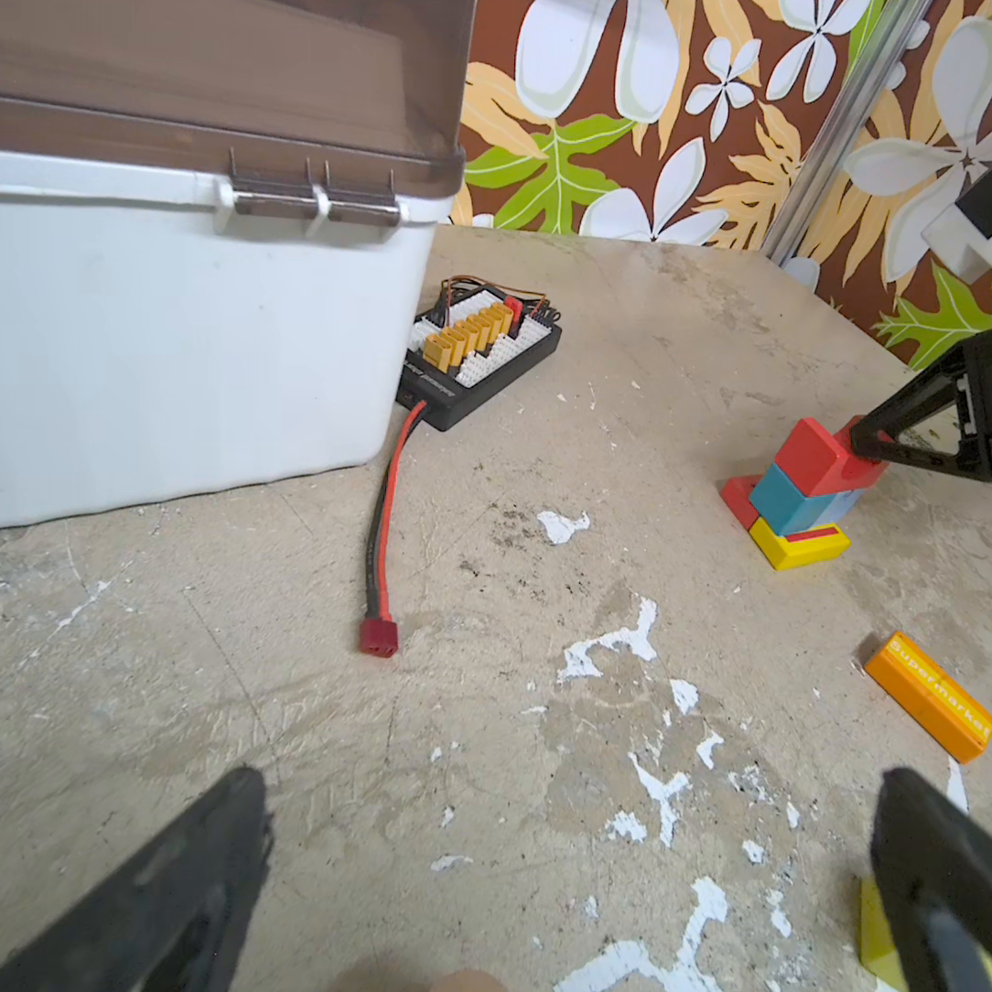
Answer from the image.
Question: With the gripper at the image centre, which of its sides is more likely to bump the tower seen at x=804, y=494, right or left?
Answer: right

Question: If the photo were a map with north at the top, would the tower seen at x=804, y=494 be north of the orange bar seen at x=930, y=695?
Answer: yes

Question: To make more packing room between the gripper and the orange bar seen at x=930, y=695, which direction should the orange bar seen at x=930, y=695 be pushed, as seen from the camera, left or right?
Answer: right

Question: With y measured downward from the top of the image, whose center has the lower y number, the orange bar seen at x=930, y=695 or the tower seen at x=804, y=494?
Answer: the tower

